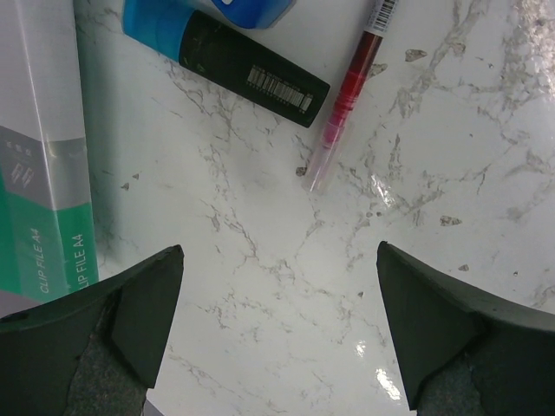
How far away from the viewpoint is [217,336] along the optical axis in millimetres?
285

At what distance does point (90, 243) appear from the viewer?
21.9cm

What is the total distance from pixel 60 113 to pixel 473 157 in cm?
20.9

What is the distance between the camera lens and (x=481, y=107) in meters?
0.158

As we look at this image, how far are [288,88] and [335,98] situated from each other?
2.5cm

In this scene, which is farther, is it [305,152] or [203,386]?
[203,386]

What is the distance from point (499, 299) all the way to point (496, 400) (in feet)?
0.087

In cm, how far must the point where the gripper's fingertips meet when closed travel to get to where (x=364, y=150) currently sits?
7.5

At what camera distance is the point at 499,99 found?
0.155m

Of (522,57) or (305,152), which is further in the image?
(305,152)

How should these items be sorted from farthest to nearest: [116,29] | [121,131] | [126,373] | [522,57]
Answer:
[121,131] > [116,29] > [522,57] > [126,373]

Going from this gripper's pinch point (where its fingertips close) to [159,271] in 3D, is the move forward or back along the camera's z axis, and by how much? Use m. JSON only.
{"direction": "back", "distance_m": 0.028}

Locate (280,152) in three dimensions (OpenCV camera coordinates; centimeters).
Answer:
(-0.1, -3.2, 19.3)

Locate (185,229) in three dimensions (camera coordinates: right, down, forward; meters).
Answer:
(-0.068, 0.014, 0.237)

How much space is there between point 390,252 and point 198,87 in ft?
0.440

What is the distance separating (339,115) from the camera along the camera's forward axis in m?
0.168

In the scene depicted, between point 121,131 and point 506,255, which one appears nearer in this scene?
point 506,255

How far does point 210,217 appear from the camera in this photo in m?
0.227

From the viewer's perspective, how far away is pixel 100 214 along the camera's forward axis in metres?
0.251

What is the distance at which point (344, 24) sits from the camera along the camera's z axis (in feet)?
0.511

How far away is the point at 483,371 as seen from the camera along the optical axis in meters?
0.070

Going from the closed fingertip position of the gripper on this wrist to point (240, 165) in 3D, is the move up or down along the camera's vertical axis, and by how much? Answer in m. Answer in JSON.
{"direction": "up", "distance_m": 0.045}

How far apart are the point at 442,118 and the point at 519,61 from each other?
0.121ft

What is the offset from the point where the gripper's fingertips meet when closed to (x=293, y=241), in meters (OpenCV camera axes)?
(0.009, 0.002, 0.071)

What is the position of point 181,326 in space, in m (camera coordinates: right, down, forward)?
(-0.086, 0.100, 0.290)

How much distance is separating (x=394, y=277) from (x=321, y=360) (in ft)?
0.556

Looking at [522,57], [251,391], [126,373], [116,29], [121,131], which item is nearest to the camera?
[126,373]
